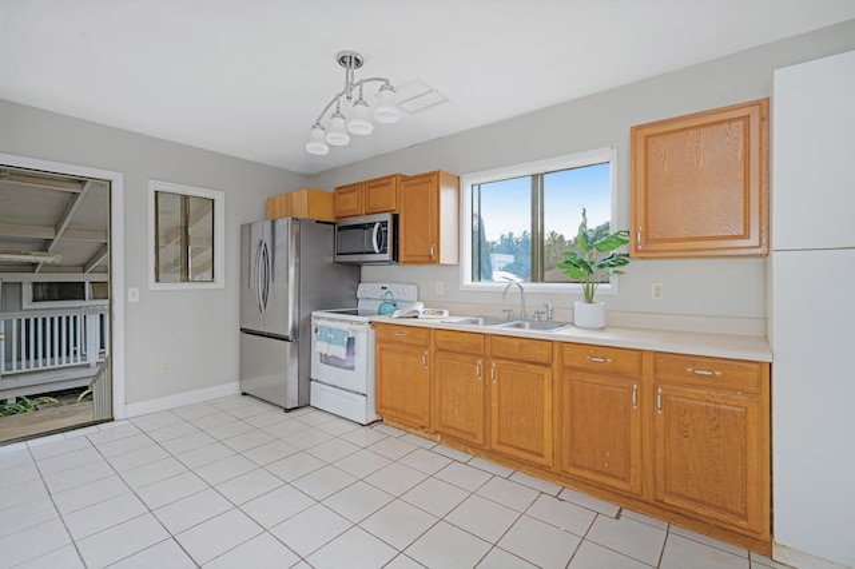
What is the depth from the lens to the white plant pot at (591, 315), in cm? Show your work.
Opposite edges: (573, 315), (605, 315)
Actual span across the view ≈ 21.0 cm
Span in the image = 605 - 573 = 32 px
Focal length ≈ 380 px
Distance from the camera = focal length * actual span / span in the image = 380 * 21.0 / 32 = 249.4 cm
